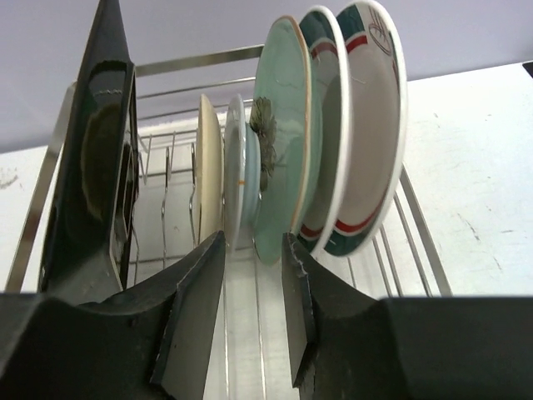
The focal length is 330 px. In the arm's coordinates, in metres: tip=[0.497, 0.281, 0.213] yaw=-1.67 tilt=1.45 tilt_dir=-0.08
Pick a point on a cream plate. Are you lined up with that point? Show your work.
Cream plate: pixel (367, 25)
Where the gripper would land if lowered vertically: (289, 327)
Error right in the picture ≈ 0.078 m
Error up in the picture ≈ 0.166 m
Picture right, in the arm's axes = (cos(yaw), sin(yaw)) = (cos(-1.67), sin(-1.67)) = (-0.099, -0.995)
Picture up, in the arm's axes = (-sin(yaw), cos(yaw)) = (0.995, -0.099)
Move = error right × picture right + error up × picture up = 0.078 × (-0.099, -0.995) + 0.166 × (0.995, -0.099) = (0.157, -0.094) m
Target = tip + move = (0.497, 0.281) + (0.157, -0.094) = (0.654, 0.187) m
Distance to move = √(0.157² + (-0.094)²) = 0.183 m
Lined up (within 0.02 m)? 0.183 ≥ 0.02, so no
